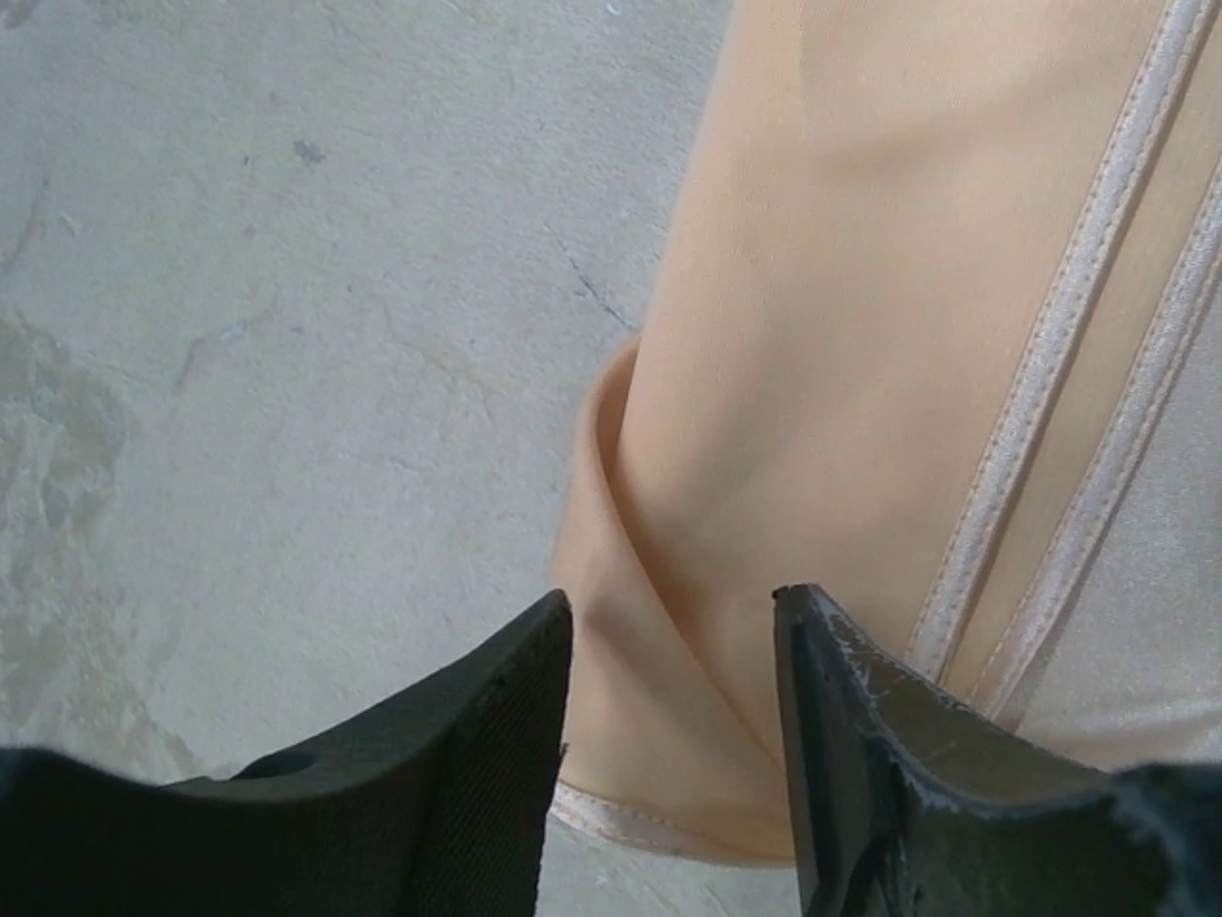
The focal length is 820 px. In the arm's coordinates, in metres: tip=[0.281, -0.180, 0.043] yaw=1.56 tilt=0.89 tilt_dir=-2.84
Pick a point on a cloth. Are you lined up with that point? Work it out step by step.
Cloth: pixel (1051, 383)
Where the gripper would land if lowered vertically: (721, 591)
Error right in the picture: about 0.063 m
Error up in the picture: about 0.041 m
Picture right, in the arm's axes = (cos(yaw), sin(yaw)) = (cos(1.56), sin(1.56)) = (0.011, 1.000)
Picture up, in the arm's axes = (-sin(yaw), cos(yaw)) = (-1.000, 0.011)
Move = error right * picture right + error up * picture up = 0.063 * (0.011, 1.000) + 0.041 * (-1.000, 0.011) = (-0.040, 0.063) m
New position = tip + move = (0.281, -0.180) + (-0.040, 0.063) = (0.241, -0.117) m
Distance to move = sqrt((-0.040)^2 + 0.063^2) = 0.075 m
Lined up (within 0.02 m)? 0.075 >= 0.02, so no
